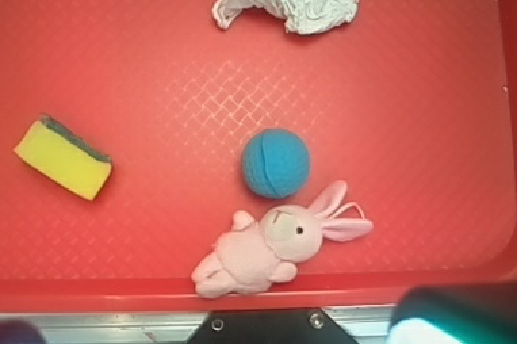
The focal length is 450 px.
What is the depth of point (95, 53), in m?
0.29
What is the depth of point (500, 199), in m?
0.28
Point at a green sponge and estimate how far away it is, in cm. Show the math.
Position in the image: (62, 159)
Opposite edges: (27, 132), (103, 183)
Span in pixels = sqrt((103 - 27)^2 + (183 - 132)^2) = 92 px
Actual span: about 5.5 cm
Distance from the camera = focal length * actual span / span in pixels = 450 * 5.5 / 92 = 26.9 cm
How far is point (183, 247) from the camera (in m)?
0.28
